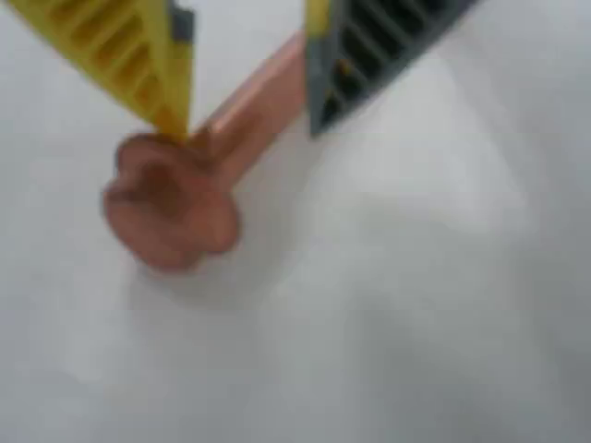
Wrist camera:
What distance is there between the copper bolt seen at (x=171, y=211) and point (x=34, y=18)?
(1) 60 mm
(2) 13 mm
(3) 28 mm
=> (1)
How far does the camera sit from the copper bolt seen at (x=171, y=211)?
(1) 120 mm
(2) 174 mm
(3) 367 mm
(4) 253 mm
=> (1)
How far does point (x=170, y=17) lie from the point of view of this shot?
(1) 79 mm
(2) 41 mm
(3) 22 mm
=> (1)
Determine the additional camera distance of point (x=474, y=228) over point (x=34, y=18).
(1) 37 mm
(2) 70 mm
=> (2)
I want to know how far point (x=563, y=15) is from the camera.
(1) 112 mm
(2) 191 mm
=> (1)
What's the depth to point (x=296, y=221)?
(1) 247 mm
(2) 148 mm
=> (2)
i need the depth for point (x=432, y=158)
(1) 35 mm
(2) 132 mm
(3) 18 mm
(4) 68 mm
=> (2)
